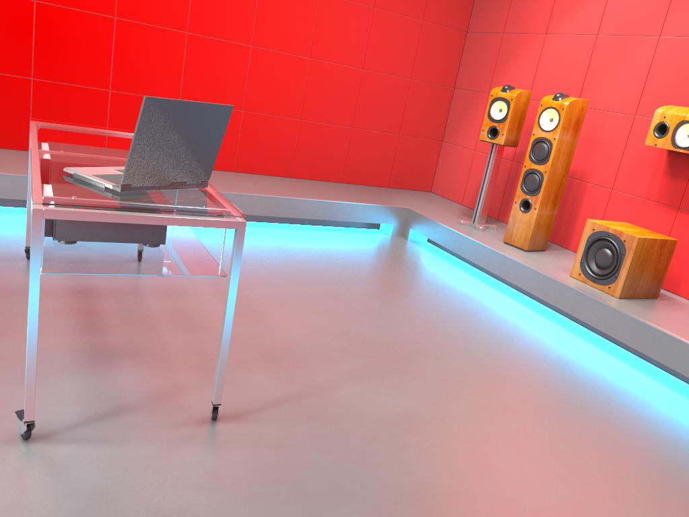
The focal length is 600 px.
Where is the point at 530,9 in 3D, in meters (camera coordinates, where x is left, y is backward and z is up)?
(-1.49, -4.78, 2.00)

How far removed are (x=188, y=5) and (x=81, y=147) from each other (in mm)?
2512

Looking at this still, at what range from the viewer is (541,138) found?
392 cm

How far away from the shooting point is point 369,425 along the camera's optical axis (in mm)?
2067

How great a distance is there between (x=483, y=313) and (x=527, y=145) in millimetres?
1922

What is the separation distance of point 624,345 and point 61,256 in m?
2.88

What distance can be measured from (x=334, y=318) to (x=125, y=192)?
1.45 metres

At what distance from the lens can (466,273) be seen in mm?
4189

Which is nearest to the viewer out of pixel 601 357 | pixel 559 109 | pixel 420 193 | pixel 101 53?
pixel 601 357

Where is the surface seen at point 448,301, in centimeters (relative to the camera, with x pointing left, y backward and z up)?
(-61, -353, -25)

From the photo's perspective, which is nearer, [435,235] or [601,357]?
[601,357]

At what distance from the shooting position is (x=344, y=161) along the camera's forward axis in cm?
534

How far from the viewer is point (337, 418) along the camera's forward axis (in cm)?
207

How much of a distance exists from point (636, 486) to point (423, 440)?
0.73m

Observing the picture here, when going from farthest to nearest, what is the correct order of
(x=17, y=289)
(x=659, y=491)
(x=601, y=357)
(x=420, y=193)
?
(x=420, y=193) → (x=601, y=357) → (x=17, y=289) → (x=659, y=491)

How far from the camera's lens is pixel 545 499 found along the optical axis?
185cm

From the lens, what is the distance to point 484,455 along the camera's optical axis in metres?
2.02

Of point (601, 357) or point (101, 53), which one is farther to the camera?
point (101, 53)

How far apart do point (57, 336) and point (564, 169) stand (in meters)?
3.20

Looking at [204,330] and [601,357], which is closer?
[204,330]

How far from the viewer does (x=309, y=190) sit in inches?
188

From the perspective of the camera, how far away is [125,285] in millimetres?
2854

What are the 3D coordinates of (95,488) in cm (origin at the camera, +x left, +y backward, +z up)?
(64, -154, -59)
